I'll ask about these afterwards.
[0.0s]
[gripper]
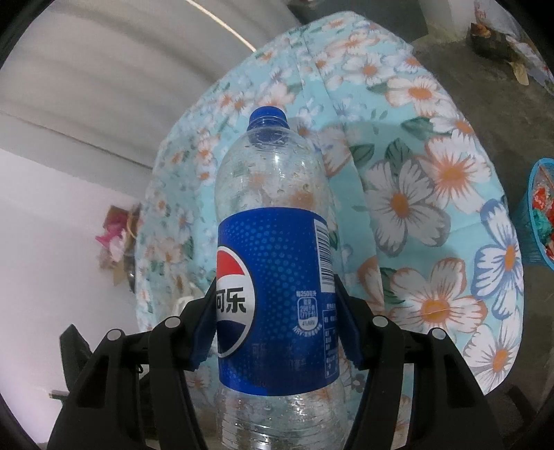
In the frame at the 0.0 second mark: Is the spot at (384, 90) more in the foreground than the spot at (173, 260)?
Yes.
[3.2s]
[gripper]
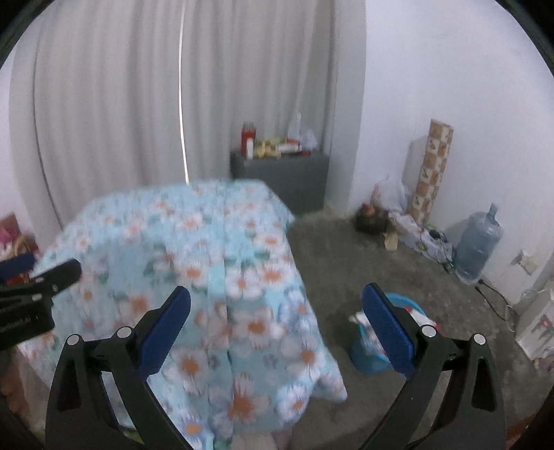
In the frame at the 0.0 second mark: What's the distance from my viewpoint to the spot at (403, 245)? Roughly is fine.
Its depth is about 126 millimetres.
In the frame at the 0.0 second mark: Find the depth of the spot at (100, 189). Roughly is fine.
Roughly 958 millimetres from the viewpoint.
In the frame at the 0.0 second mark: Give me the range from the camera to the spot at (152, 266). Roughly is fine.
I'd estimate 347 millimetres.
